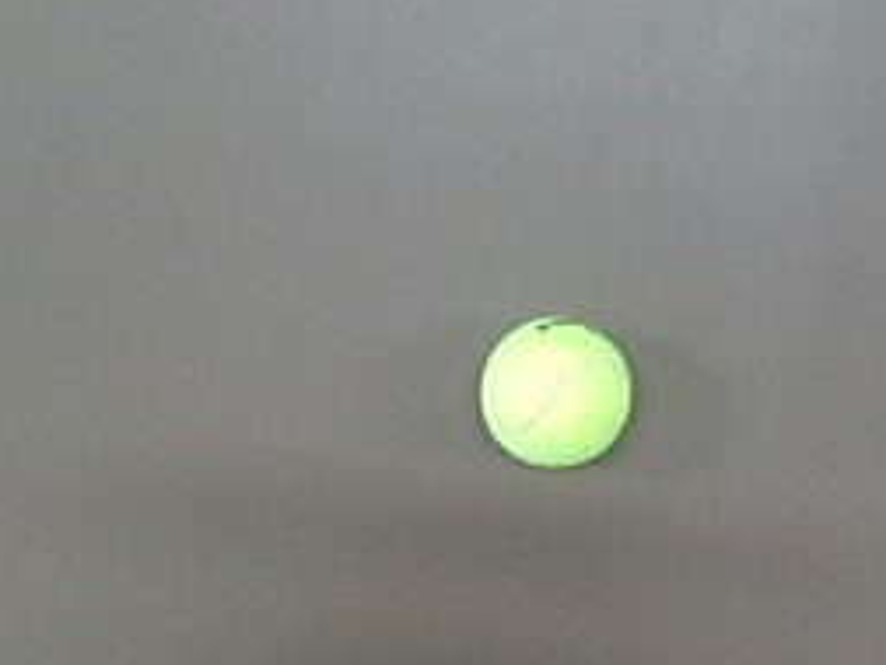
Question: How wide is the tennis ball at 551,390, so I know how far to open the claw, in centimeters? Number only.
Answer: 6.6

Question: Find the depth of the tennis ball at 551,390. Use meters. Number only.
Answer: 0.587

